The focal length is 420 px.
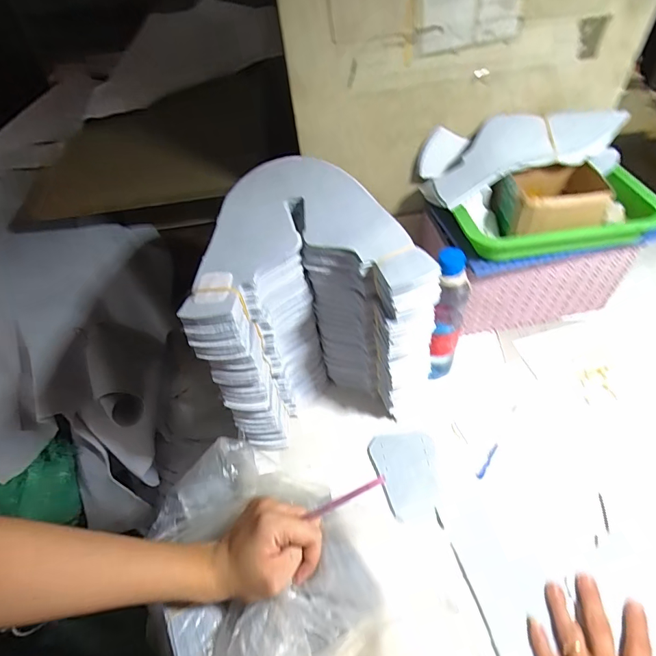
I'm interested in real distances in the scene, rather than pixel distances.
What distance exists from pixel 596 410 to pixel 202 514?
54.1cm

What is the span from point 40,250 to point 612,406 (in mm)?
1065

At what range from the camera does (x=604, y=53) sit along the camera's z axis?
1.779 ft

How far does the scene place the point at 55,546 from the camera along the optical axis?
0.339 meters

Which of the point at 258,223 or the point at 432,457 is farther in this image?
the point at 432,457

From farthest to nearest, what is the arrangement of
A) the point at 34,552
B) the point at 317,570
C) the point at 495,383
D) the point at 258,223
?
the point at 495,383
the point at 258,223
the point at 317,570
the point at 34,552

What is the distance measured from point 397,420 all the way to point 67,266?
0.706 m

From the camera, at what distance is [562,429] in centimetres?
56.9

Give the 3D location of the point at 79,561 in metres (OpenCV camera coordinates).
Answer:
(-0.204, 0.193, 0.345)

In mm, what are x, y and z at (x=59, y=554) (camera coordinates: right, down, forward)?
(-217, 183, 339)

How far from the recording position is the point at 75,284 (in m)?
0.827

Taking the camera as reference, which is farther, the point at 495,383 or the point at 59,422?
the point at 59,422

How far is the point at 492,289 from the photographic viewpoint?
59.7 centimetres

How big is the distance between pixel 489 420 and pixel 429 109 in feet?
1.426

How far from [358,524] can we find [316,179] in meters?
0.396

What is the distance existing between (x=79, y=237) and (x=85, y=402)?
0.336 metres

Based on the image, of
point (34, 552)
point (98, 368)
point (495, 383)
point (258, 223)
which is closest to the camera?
point (34, 552)

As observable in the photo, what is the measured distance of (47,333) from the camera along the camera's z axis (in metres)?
0.847

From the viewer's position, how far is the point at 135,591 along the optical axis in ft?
1.187

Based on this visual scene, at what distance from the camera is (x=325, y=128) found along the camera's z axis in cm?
61.0

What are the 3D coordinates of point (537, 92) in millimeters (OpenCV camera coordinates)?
(287, -323, 574)

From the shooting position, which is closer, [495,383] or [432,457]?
[432,457]

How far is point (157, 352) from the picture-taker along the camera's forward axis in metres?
0.819
